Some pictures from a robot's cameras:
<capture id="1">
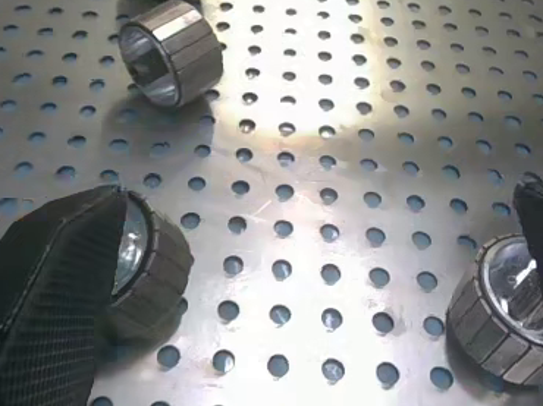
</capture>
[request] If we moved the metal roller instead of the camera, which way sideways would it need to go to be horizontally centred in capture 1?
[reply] right
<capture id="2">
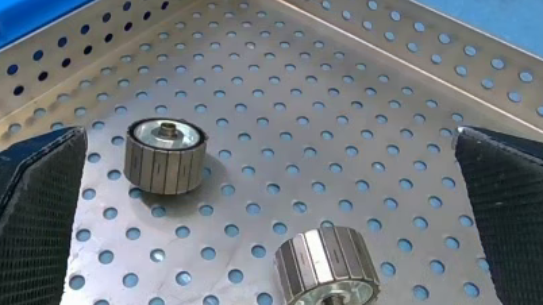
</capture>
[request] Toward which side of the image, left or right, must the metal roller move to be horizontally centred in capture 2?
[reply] right
